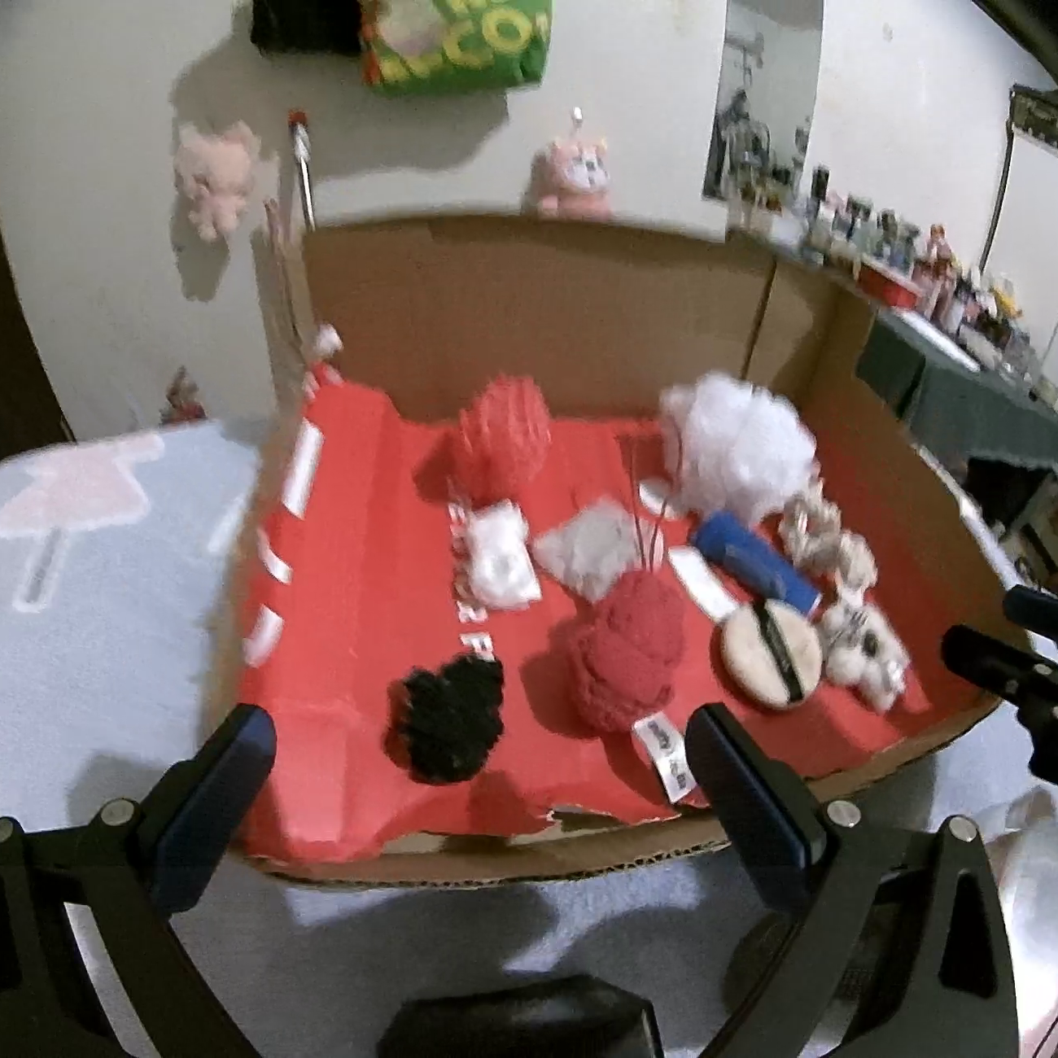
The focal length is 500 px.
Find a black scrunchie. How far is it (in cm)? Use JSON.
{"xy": [448, 725], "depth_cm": 15.7}
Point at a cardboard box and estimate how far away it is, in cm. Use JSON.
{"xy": [610, 313], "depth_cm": 26.2}
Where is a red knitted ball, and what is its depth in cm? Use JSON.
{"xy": [624, 659], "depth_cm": 17.0}
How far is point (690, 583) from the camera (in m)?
0.233
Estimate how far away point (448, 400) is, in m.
0.300
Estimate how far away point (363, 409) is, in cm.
27.1
